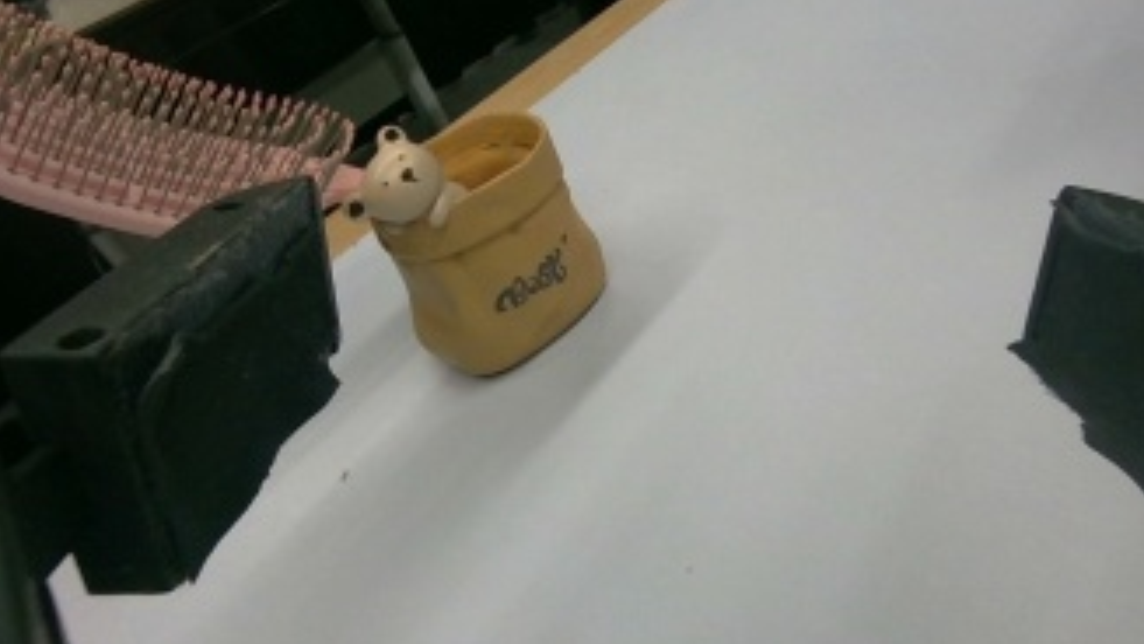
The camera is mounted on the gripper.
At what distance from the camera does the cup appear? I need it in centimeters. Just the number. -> 28
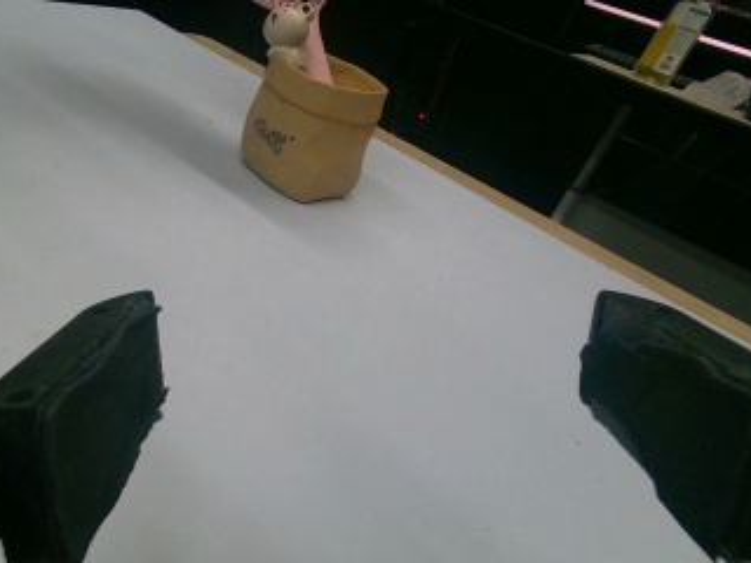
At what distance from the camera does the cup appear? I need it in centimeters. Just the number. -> 30
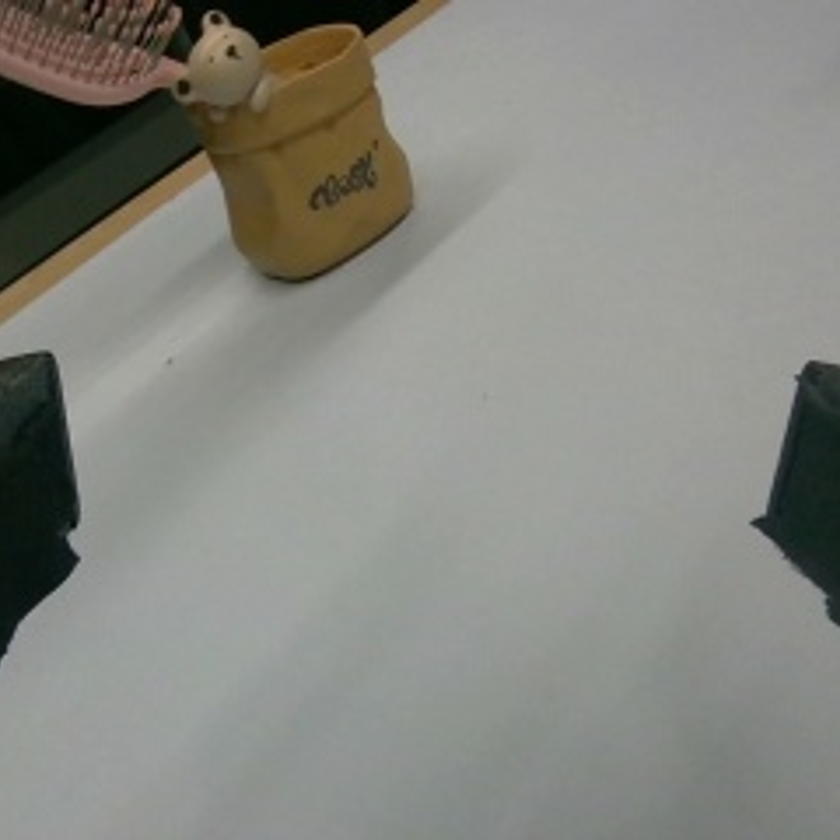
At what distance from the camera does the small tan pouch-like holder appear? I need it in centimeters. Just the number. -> 30
